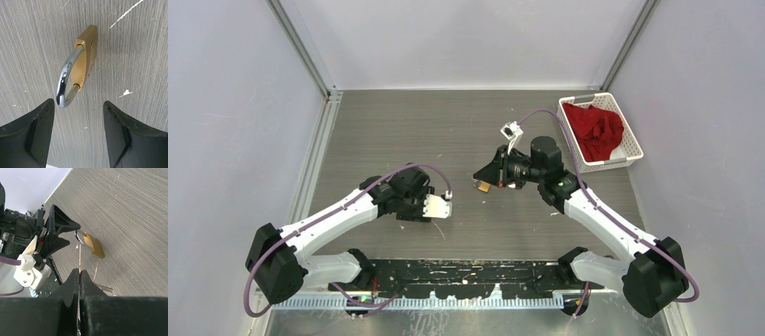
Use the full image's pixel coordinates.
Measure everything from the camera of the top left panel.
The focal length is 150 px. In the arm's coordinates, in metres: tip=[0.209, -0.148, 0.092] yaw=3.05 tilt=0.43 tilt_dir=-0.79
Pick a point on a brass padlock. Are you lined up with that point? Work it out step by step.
Brass padlock: at (85, 63)
Where the gripper would land: (97, 67)
Gap right in the picture ≈ -0.001 m
Gap up in the picture ≈ 0.030 m
Picture right, in the arm's axes = (cos(yaw), sin(yaw)) = (cos(3.05), sin(3.05)) = (-0.996, 0.091)
Picture up, in the arm's axes = (-sin(yaw), cos(yaw)) = (-0.091, -0.996)
Move = gap right · picture right + gap up · picture up = -0.001 · (-0.996, 0.091) + 0.030 · (-0.091, -0.996) = (-0.002, -0.030) m
Goal = tip + move = (0.209, -0.148) + (-0.002, -0.030) = (0.207, -0.178) m
Distance to move = √((-0.002)² + (-0.030)²) = 0.030 m
Lined up (within 0.02 m)? 0.030 ≥ 0.02, so no
